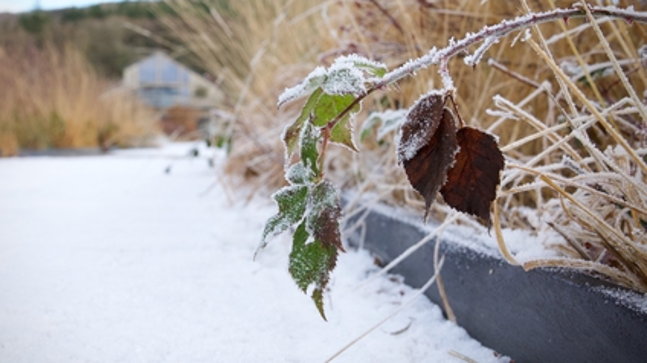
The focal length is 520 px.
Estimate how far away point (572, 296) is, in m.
0.41
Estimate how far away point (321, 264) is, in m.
0.28
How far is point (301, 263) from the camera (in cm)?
28.8
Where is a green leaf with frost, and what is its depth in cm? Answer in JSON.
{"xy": [312, 264], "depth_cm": 28.7}
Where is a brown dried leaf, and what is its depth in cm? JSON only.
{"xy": [434, 160], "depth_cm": 25.7}
